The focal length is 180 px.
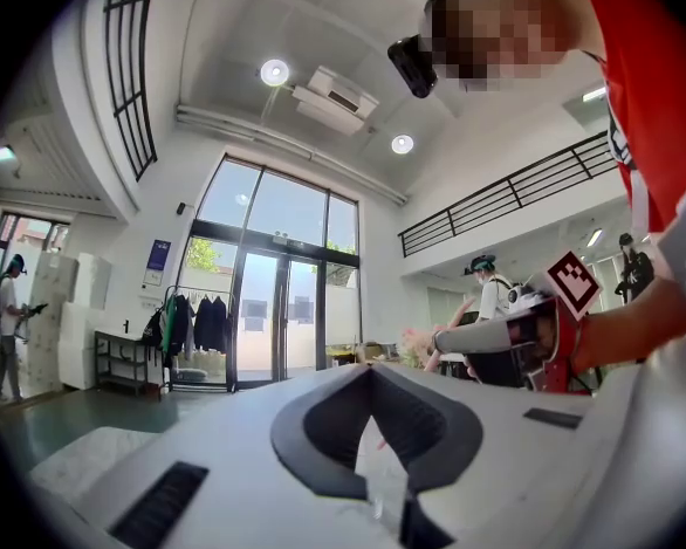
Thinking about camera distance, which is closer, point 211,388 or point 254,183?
point 211,388

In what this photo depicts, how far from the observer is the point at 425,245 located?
174.48 inches

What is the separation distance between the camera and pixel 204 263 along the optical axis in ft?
8.785

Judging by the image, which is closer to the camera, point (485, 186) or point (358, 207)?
point (485, 186)

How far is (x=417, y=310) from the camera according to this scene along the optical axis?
4.863 m

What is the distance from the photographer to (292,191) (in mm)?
4018

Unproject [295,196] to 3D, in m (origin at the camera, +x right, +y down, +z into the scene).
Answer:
(-1.155, -1.890, 4.038)

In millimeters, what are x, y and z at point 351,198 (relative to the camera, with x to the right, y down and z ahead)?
(229, -2169, 4812)

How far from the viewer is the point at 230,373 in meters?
2.342

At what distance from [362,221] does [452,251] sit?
7.751 feet

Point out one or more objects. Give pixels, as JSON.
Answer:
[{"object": "tall glass doors", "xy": [263, 317]}, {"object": "round ceiling lamps", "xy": [275, 71]}]

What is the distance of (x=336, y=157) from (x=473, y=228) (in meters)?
3.817

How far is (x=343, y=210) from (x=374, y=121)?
2565mm

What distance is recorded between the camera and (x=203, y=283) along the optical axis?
8.500 feet

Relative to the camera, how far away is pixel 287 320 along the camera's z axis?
10.479ft

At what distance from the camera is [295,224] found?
151.48 inches

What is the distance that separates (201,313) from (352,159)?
509.2 centimetres

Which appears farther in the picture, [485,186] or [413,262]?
[413,262]
